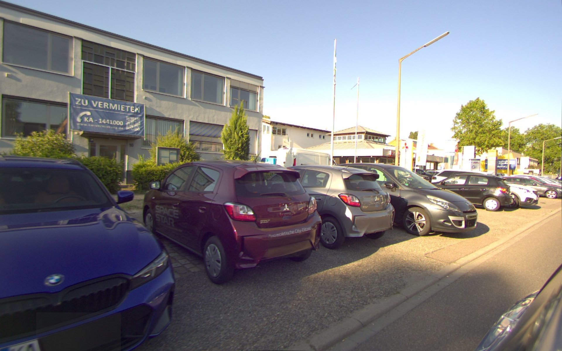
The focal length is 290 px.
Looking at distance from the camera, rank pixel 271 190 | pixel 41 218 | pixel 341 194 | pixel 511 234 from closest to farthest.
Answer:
pixel 41 218 → pixel 271 190 → pixel 341 194 → pixel 511 234

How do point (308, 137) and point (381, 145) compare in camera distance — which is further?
point (308, 137)

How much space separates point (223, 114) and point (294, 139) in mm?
28682

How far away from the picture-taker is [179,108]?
17.6 m

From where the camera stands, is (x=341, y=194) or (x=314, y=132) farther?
(x=314, y=132)

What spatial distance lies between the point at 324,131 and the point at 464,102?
87.5 ft

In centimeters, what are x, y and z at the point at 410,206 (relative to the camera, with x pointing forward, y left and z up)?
(717, -329, -81)

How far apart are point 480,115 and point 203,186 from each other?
59768mm

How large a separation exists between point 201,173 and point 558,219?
12.7 meters

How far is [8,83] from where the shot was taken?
1265 cm

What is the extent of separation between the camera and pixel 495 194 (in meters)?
12.4

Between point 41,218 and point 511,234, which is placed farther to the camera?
point 511,234

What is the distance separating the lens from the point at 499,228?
8.01 meters

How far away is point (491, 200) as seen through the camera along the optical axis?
12215 mm

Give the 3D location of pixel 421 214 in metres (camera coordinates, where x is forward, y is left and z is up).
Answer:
(6.84, -3.39, -0.95)

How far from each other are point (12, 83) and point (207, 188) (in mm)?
14349

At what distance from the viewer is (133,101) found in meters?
15.9

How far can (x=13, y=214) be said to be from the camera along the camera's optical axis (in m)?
2.46

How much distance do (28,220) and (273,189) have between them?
8.29 feet

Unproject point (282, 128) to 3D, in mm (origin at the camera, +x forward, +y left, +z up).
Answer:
(45860, -736, 6629)

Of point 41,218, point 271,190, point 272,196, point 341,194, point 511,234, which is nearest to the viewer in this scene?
point 41,218

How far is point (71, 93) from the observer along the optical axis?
46.3 feet

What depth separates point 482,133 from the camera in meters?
50.9
